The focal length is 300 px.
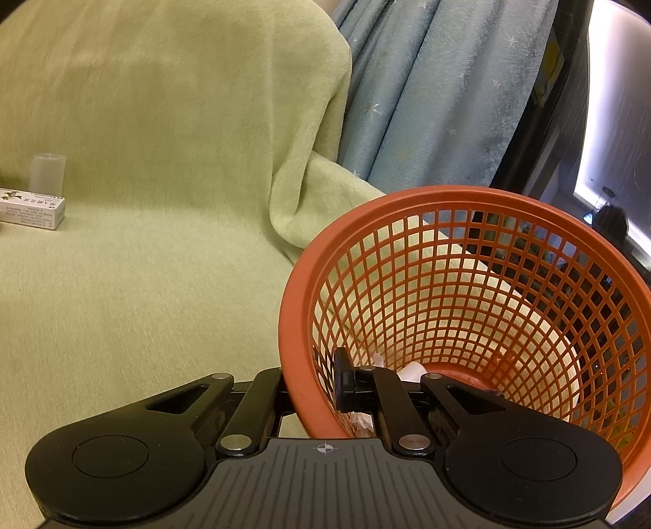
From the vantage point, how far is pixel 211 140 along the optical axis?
340 millimetres

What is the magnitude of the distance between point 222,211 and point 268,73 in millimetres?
189

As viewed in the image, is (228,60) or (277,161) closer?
(228,60)

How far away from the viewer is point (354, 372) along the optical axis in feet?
0.284

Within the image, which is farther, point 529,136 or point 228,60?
point 529,136

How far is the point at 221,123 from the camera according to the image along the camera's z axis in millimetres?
333

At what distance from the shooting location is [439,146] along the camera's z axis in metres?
0.434

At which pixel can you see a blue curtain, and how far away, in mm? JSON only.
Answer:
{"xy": [427, 101], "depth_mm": 421}

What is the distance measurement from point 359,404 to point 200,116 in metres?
0.364

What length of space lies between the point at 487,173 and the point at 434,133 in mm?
110

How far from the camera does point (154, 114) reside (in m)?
0.276

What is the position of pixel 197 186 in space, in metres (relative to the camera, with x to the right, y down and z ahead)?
(-0.175, -0.101, 0.352)

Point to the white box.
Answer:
(32,207)

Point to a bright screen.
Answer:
[618, 121]

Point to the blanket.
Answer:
(162, 285)

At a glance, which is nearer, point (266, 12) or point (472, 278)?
point (472, 278)

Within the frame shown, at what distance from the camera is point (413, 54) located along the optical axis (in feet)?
1.310

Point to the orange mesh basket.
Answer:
(480, 212)

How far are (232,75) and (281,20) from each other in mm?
101

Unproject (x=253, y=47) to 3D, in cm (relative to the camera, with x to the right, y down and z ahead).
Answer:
(-9.9, -26.8, 29.2)

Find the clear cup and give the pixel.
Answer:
(47, 173)

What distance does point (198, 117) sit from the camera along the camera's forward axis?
312mm

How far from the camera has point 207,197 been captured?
35.6 cm
